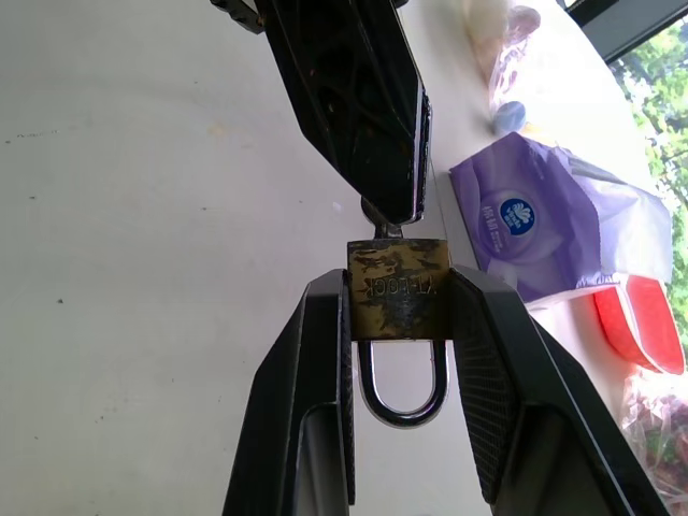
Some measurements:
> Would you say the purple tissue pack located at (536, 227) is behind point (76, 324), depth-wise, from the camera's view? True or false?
True
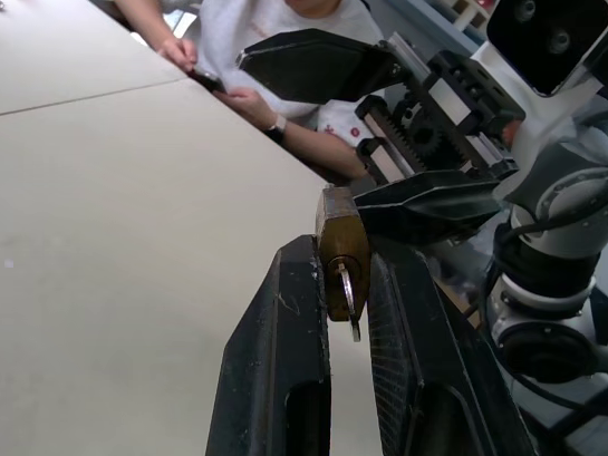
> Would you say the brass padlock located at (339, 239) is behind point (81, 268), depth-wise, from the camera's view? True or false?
False
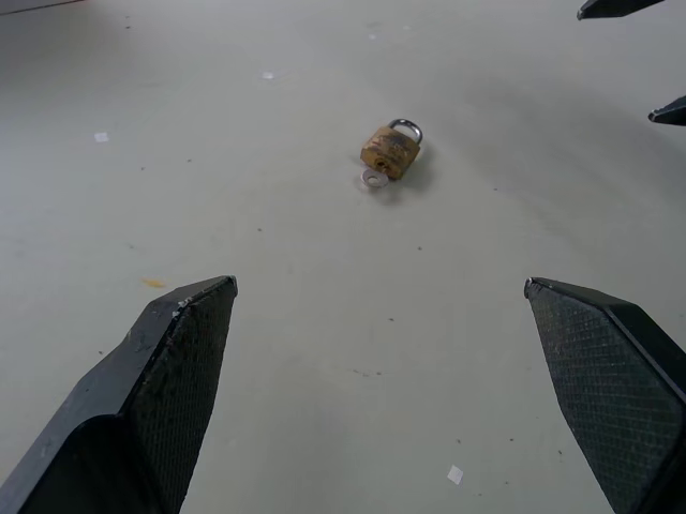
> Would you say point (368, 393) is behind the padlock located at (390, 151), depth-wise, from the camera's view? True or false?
False
